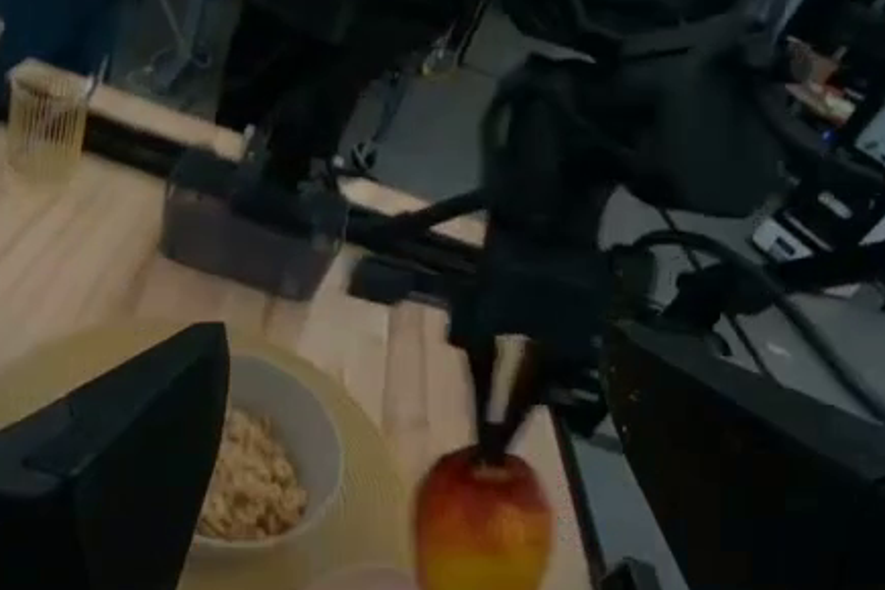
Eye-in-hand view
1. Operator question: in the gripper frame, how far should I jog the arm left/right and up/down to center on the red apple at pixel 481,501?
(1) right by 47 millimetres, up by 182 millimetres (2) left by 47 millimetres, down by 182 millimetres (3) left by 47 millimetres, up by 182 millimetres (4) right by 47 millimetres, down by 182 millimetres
4
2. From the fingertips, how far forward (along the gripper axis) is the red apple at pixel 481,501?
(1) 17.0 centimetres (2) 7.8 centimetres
1
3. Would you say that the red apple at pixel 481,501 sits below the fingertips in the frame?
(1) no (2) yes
2
